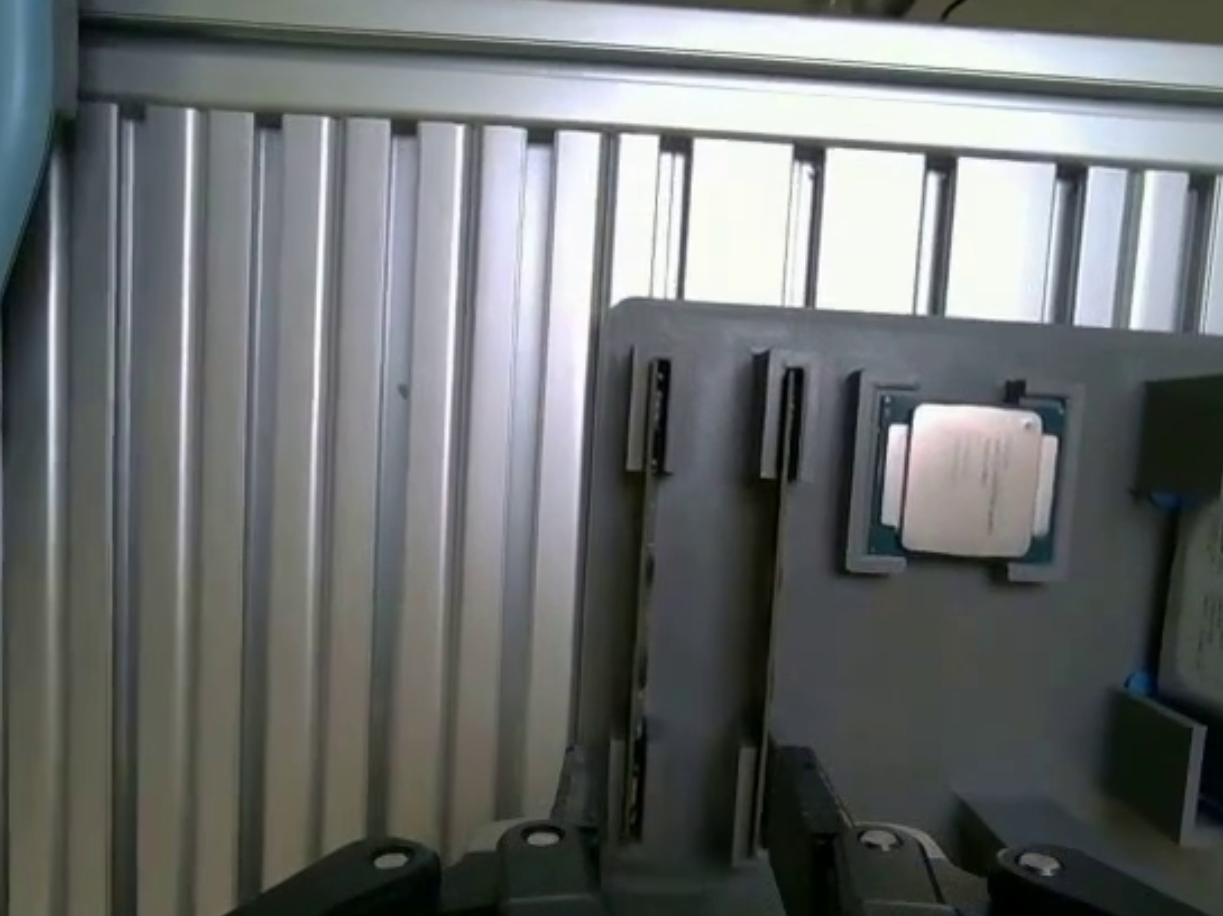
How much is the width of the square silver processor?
1.7 inches
